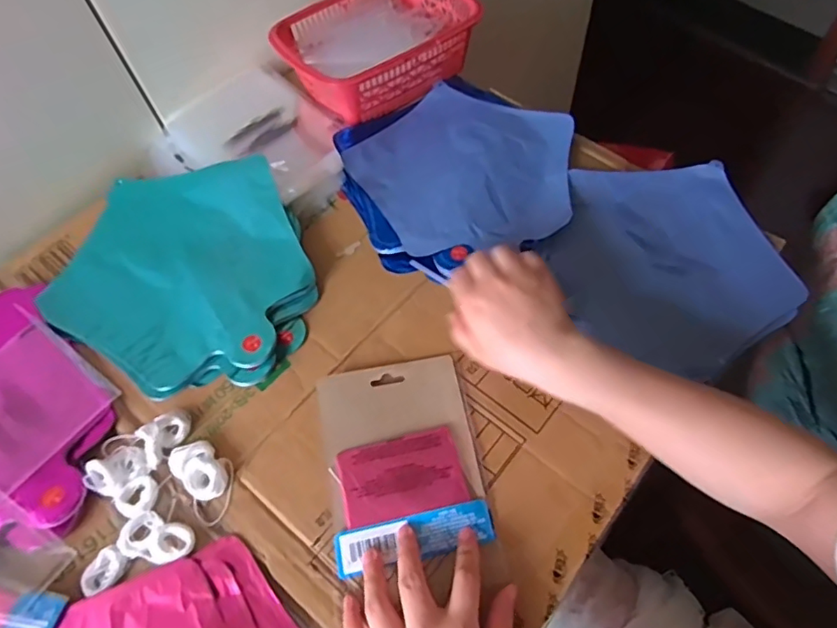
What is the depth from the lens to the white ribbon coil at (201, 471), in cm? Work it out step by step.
Edge pixels: (183, 445), (214, 499)
Actual size across the view ≈ 4.6 cm
Apparent size = √((214 − 183)² + (499 − 445)²) = 62 px
Focal length ≈ 560 px
Distance = focal length × actual size ÷ apparent size = 560 × 4.6 ÷ 62 = 41.5 cm
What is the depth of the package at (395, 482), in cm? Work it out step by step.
Edge pixels: (384, 365), (428, 558)
Actual size across the view ≈ 15.5 cm
Apparent size = √((428 − 384)² + (558 − 365)²) = 198 px
Distance = focal length × actual size ÷ apparent size = 560 × 15.5 ÷ 198 = 43.8 cm
